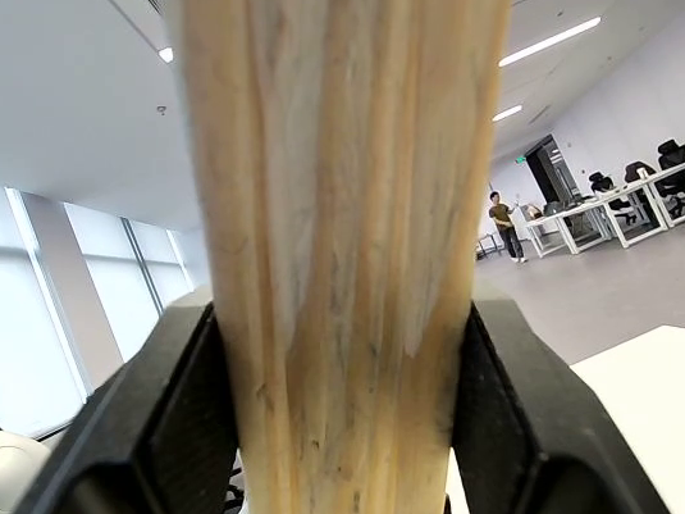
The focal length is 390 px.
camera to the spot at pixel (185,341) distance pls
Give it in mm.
The camera is 65 mm from the spot at pixel (185,341).
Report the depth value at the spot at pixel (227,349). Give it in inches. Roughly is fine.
3 in from the camera.
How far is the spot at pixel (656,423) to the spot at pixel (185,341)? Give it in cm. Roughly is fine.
~61 cm
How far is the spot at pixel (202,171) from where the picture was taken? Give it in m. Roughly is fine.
0.06 m from the camera.
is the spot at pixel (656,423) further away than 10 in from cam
yes
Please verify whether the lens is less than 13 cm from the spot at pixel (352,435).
yes
